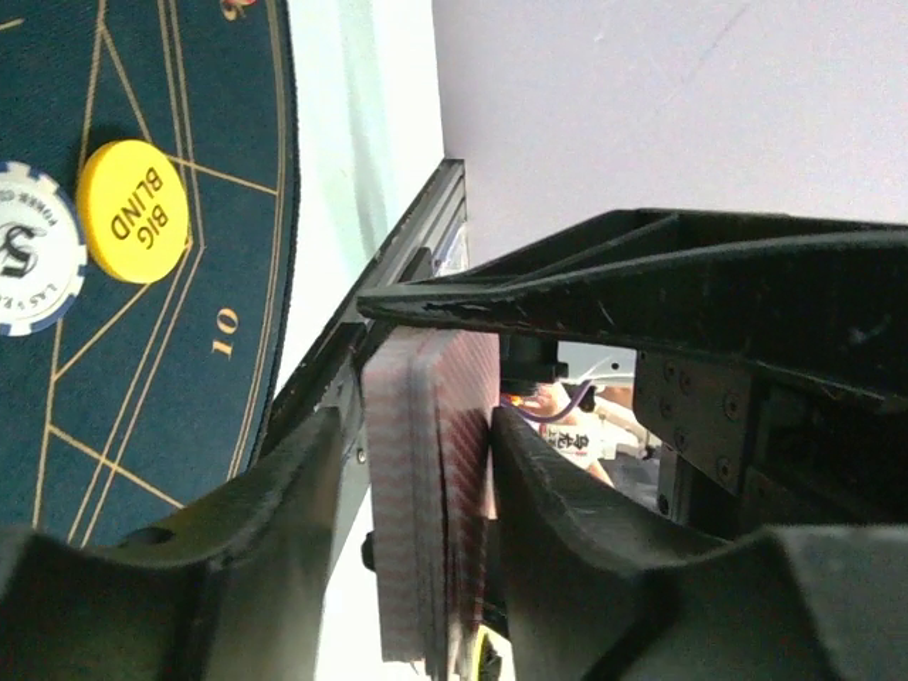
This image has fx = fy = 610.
The Euclidean distance from the gripper fingertips to the yellow Big Blind disc is 0.137 metres.
